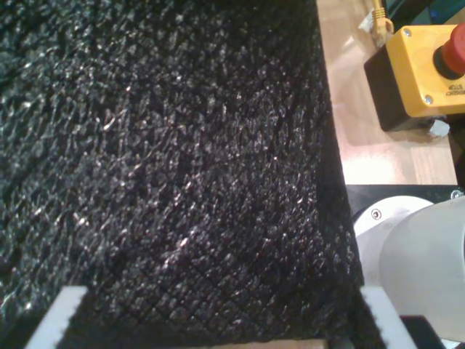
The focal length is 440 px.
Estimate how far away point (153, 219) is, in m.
0.221
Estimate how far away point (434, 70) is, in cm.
34.6
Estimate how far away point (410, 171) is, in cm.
38.2
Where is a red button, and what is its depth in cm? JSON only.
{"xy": [454, 47], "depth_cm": 33.0}
